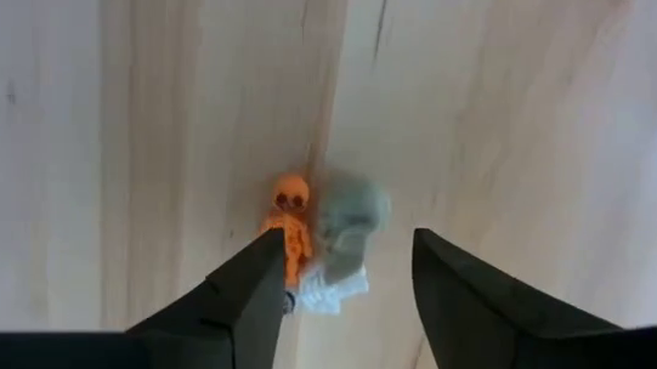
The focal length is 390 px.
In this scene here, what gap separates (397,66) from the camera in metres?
0.125

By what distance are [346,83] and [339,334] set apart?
3.48 inches

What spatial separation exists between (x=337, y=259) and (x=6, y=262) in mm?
111

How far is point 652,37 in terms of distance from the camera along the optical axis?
0.130 metres

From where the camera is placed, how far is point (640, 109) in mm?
135

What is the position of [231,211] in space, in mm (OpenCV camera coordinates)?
(-32, 9, 131)

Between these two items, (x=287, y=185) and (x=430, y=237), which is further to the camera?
(x=287, y=185)

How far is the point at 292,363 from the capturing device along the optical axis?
5.69 inches

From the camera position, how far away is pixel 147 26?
0.117 meters

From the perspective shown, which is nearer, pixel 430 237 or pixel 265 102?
pixel 430 237

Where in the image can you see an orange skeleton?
(288,226)

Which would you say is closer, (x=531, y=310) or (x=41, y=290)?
(x=531, y=310)

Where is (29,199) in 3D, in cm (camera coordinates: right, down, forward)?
(-9.7, 0.5, 12.5)

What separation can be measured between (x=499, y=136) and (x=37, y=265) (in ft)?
0.529

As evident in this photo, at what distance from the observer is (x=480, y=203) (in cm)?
13.7

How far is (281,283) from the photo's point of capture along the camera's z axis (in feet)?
0.305

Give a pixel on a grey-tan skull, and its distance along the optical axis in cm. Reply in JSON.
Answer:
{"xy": [346, 217], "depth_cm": 12.1}

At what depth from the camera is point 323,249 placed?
12.3cm

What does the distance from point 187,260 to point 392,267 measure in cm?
7.1
